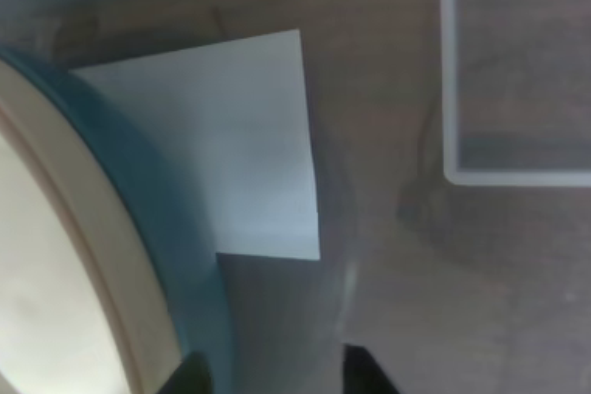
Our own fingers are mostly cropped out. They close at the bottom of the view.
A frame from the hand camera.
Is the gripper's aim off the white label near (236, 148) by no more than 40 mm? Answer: Yes.
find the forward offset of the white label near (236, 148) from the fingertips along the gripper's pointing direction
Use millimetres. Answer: 90 mm.
